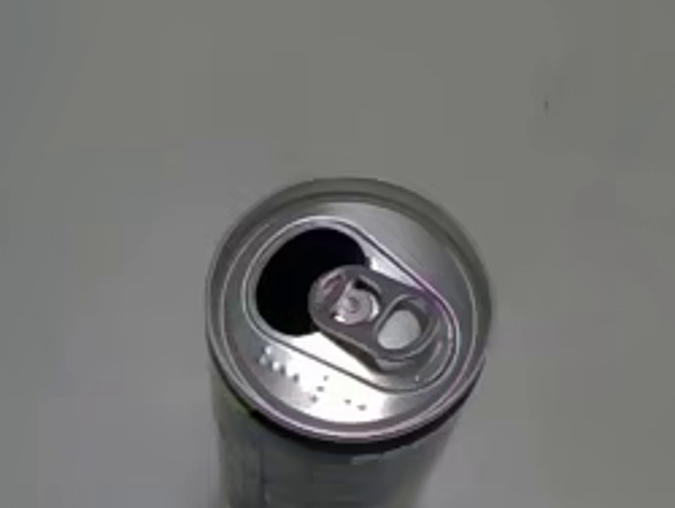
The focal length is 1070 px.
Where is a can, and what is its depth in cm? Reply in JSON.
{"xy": [338, 352], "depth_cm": 18.6}
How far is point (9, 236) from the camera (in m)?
0.29
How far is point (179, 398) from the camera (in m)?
0.28
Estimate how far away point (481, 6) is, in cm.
36.2
